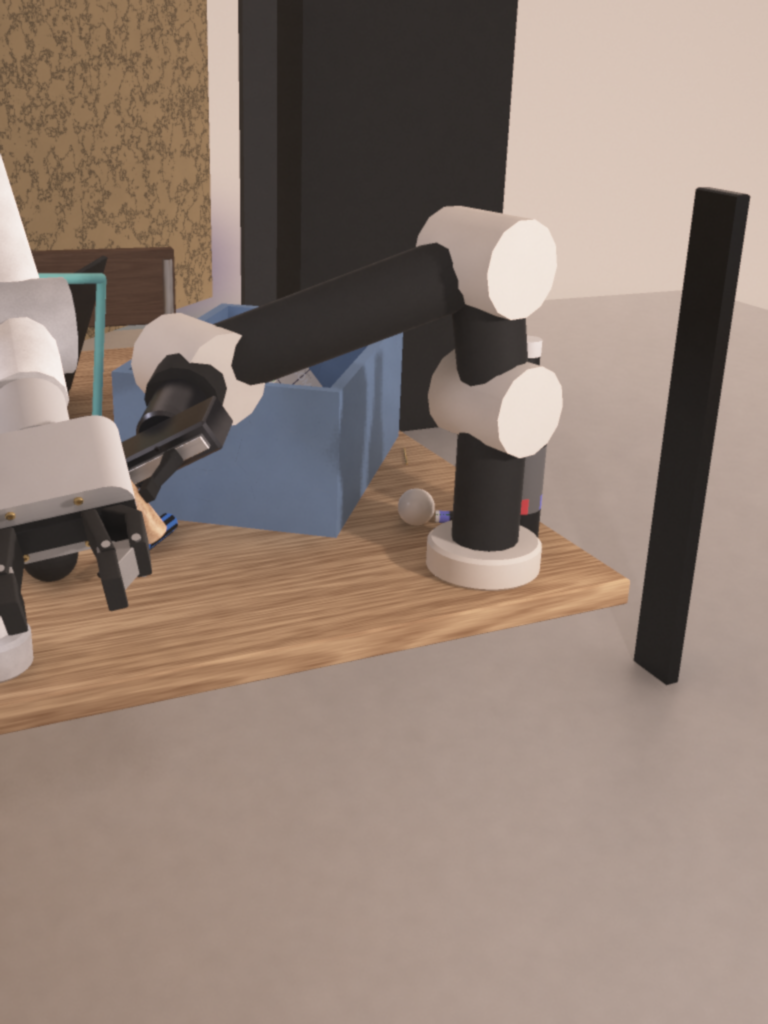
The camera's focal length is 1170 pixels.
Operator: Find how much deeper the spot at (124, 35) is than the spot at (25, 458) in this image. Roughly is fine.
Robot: 16 ft
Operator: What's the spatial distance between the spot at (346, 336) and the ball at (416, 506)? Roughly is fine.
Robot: 1 ft
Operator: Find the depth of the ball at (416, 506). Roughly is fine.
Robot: 4 ft
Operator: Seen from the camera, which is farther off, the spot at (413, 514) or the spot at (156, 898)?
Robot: the spot at (156, 898)
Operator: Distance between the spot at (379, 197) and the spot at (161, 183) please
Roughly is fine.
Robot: 7 ft
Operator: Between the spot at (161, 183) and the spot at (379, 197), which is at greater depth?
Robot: the spot at (161, 183)
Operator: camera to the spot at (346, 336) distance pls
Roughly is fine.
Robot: 4 ft
